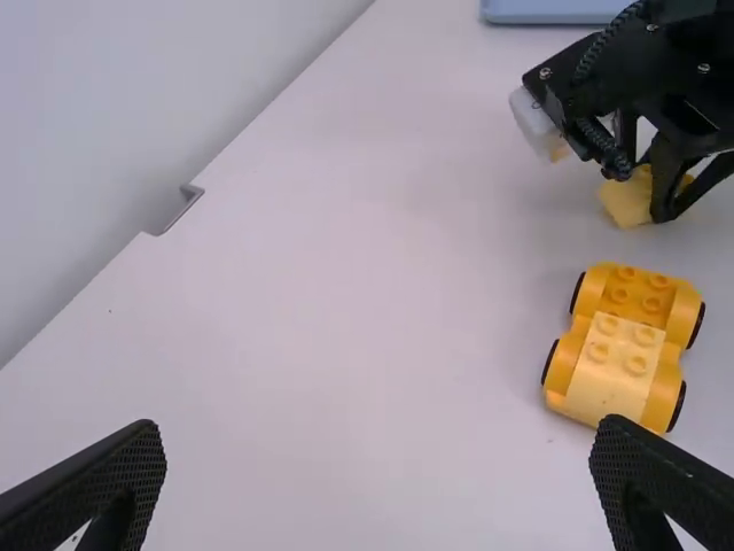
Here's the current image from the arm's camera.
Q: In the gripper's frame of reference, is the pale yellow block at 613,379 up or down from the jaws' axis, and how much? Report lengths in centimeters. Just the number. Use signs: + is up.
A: -5.7
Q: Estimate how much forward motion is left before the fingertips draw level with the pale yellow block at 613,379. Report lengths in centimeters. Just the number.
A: 9.2
